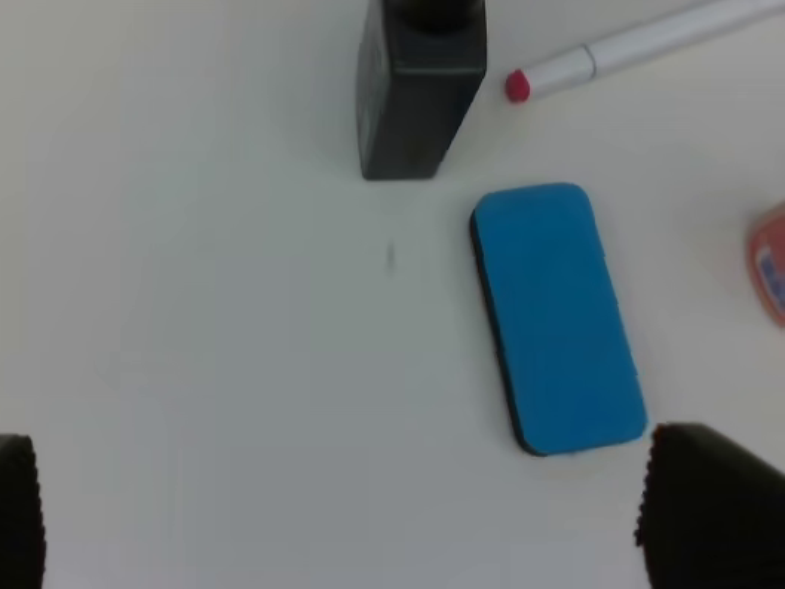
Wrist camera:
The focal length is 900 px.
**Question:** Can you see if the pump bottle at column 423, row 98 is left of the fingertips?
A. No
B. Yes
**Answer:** A

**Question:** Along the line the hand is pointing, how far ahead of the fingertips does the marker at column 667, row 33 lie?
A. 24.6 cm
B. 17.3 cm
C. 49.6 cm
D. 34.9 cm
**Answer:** D

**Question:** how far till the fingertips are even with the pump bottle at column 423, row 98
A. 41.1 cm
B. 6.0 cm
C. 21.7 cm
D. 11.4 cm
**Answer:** C

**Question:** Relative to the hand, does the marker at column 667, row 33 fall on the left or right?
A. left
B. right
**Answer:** B

